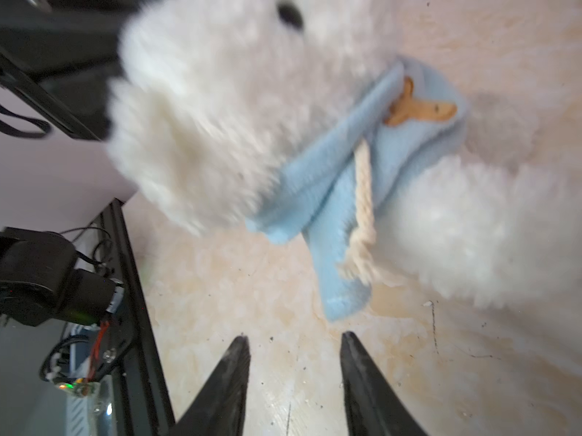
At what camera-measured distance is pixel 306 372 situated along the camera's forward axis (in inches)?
8.48

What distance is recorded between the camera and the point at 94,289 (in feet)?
1.108

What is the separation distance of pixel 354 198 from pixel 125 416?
0.344 metres

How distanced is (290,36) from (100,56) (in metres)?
0.090

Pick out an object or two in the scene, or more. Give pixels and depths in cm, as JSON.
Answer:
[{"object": "blue shirt", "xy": [335, 211], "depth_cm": 9.5}]

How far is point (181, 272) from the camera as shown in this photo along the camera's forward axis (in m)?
0.354

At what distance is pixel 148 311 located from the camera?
346 mm

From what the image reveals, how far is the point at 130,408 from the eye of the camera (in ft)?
0.918

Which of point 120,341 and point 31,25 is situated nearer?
point 31,25

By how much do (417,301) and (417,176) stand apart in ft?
0.476

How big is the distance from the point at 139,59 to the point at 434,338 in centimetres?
23.3

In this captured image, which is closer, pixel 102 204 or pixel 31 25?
pixel 31 25

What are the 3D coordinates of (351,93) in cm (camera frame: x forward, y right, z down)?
(9.0, 2.3, -4.4)

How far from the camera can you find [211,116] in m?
0.081

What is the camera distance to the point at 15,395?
383 millimetres

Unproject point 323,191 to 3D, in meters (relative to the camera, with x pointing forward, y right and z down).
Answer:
(0.096, 0.013, -0.010)

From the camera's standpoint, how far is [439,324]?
0.619 ft

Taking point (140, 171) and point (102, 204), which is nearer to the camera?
point (140, 171)
